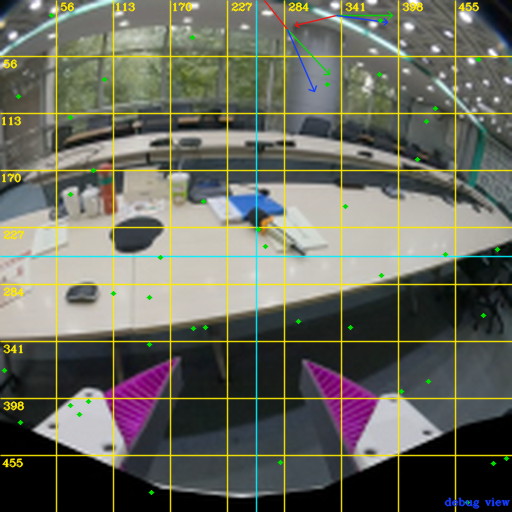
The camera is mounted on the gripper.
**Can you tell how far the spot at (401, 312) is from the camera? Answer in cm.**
177.5 centimetres.

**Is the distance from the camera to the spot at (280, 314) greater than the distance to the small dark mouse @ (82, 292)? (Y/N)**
Y.

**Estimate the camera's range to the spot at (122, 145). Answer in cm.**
209.4 centimetres.

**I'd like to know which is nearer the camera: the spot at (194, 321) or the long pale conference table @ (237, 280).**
The spot at (194, 321).

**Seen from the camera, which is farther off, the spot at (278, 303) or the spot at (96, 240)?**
The spot at (96, 240).

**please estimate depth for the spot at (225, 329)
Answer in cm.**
152.3 centimetres.

